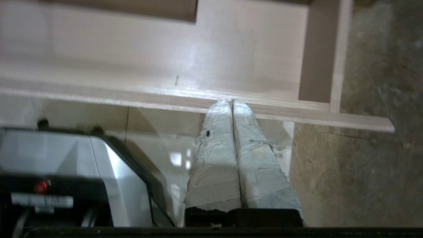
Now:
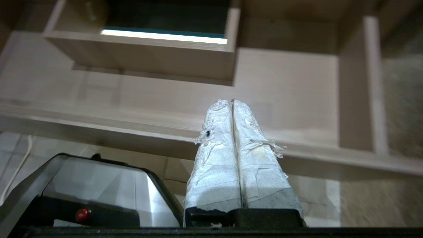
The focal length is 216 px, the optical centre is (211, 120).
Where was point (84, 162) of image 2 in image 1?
[29, 134]
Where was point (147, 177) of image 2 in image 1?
[105, 144]
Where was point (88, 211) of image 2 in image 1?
[48, 183]
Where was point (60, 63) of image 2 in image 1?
out of view
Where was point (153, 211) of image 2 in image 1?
[118, 178]
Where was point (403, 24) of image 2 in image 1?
out of view
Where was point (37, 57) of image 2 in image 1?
out of view
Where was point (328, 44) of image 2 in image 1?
out of view
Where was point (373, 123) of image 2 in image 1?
[330, 96]
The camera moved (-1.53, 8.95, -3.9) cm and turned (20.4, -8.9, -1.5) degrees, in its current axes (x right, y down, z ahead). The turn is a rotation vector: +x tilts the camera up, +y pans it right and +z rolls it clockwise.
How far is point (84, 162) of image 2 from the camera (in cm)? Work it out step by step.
Match in image 1: (29, 134)
Lens distortion: small
Without the rotation = (29, 134) rotated by (-20.4, 8.9, 1.5) degrees = (67, 206)
Shift in y = 206 − 162 = 44 px
Pixels from centre = 206 − 120 = 86 px
Depth = (focal length × move down − pixels from centre × move ahead) / shift = (216 × 8.95 − 86 × (-3.9)) / 44 = (1933.2 − (-335.4)) / 44 = 2268.6 / 44 = 51.6 cm
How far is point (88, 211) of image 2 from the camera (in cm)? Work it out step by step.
Match in image 1: (48, 183)
Lens distortion: small
Without the rotation = (48, 183) rotated by (-20.4, 8.9, 1.5) degrees = (70, 263)
Shift in y = 263 − 211 = 52 px
Pixels from centre = 263 − 120 = 143 px
Depth = (focal length × move down − pixels from centre × move ahead) / shift = (216 × 8.95 − 143 × (-3.9)) / 52 = (1933.2 − (-557.7)) / 52 = 2490.9 / 52 = 47.9 cm
